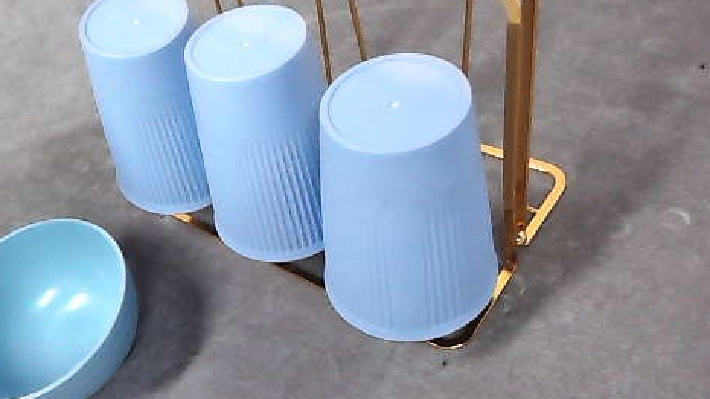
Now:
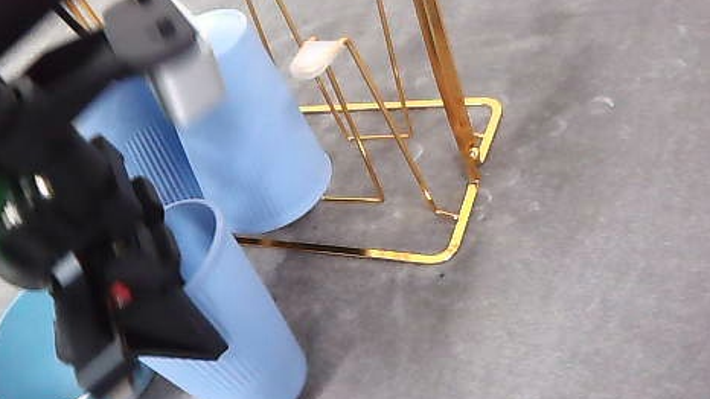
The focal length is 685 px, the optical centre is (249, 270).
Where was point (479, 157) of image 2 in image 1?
[524, 239]
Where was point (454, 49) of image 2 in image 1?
[534, 91]
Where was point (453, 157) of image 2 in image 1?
[496, 225]
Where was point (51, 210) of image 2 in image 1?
moved
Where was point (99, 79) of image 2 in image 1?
moved
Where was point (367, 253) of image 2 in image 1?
hidden
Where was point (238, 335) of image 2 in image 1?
moved
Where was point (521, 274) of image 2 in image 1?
[530, 394]
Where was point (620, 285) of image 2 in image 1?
out of view
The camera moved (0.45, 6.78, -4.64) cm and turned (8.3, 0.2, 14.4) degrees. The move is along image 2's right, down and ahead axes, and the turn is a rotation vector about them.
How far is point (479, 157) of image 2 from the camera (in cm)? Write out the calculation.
In image 1: (524, 239)
Lens distortion: small
With the camera's turn undone = (524, 239) rotated by (-8.3, -0.2, -14.4) degrees = (516, 270)
Disparity in y = 270 − 157 = 113 px
Pixels from centre = 270 − 270 = 0 px
Depth = (focal length × move down − pixels from centre × move ahead) / disparity = (685 × 6.78 − 0 × (-4.64)) / 113 = (4644.3 − 0) / 113 = 4644.3 / 113 = 41.1 cm
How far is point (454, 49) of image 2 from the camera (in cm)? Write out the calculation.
In image 1: (534, 91)
Lens distortion: small
With the camera's turn undone = (534, 91) rotated by (-8.3, -0.2, -14.4) degrees = (482, 131)
Disparity in y = 131 − 49 = 82 px
Pixels from centre = 131 − 270 = -139 px
Depth = (focal length × move down − pixels from centre × move ahead) / disparity = (685 × 6.78 − (-139) × (-4.64)) / 82 = (4644.3 − 644.96) / 82 = 3999.34 / 82 = 48.8 cm
